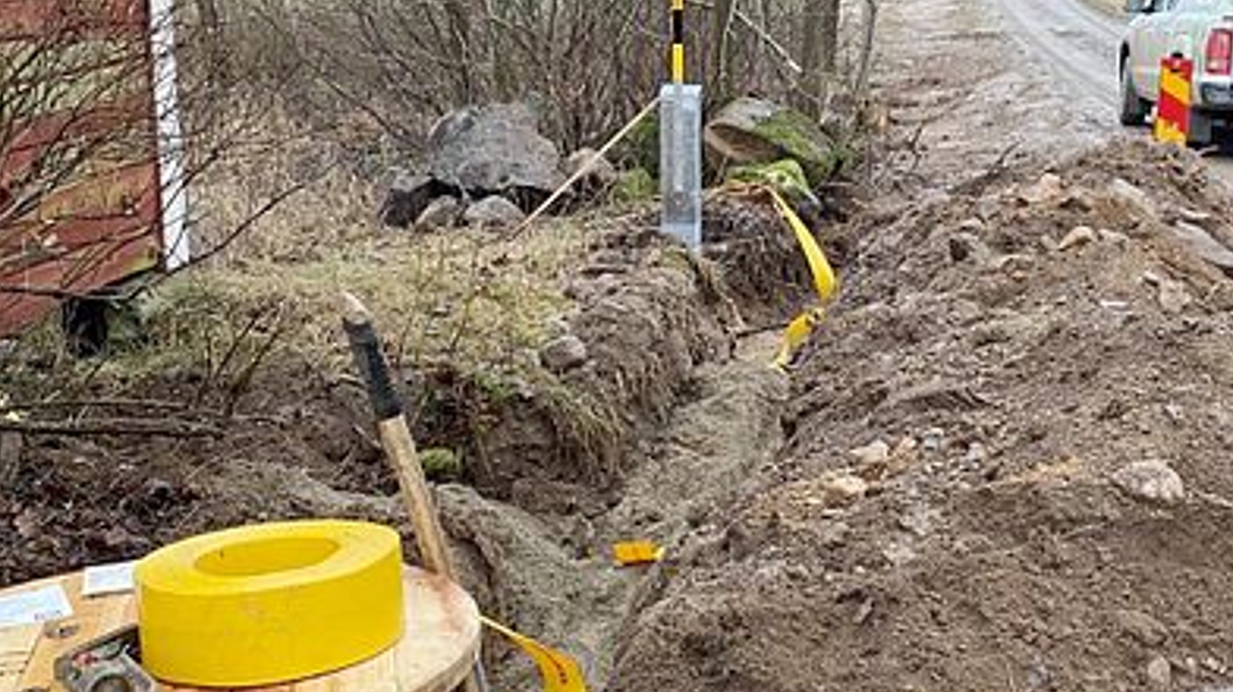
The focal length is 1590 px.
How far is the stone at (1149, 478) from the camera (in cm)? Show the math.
Opposite edges: (1111, 475), (1186, 496)
Physical size ~ 23.3 cm
Apparent size = sqrt((1186 - 1111)**2 + (496 - 475)**2) = 78 px
Distance from the camera = focal length * physical size / apparent size = 1590 * 23.3 / 78 = 475.0 cm
